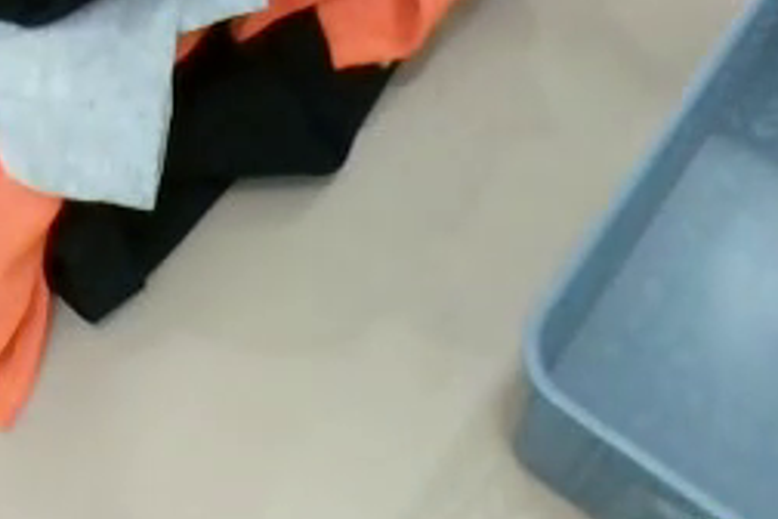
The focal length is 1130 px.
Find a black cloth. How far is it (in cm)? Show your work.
Position in the image: (270, 106)
Edge pixels: (95, 319), (324, 35)
Apparent span = sqrt((324 - 95)^2 + (319 - 35)^2) = 365 px
Physical span ≈ 16.1 cm
Distance from the camera = focal length * physical span / apparent span = 1130 * 16.1 / 365 = 49.8 cm
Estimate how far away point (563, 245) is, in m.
0.50
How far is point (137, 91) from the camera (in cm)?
42.7
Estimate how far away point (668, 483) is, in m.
0.34
